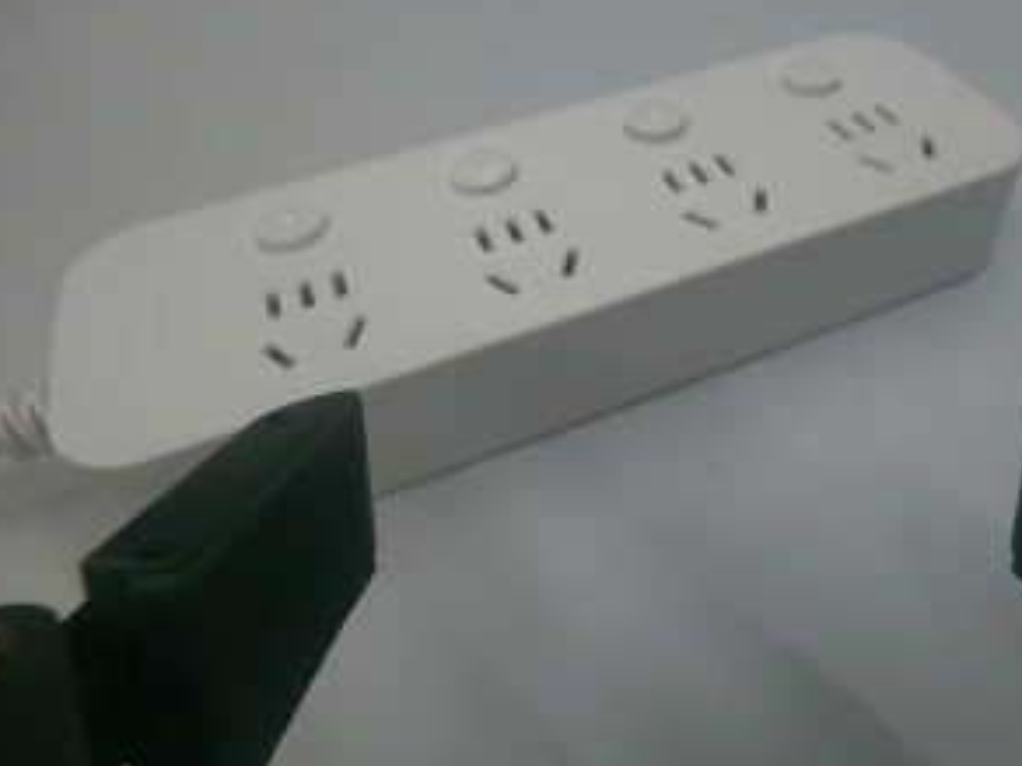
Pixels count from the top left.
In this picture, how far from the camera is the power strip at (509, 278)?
The power strip at (509, 278) sits about 0.145m away.
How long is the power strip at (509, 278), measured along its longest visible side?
Best guess, 0.196m.
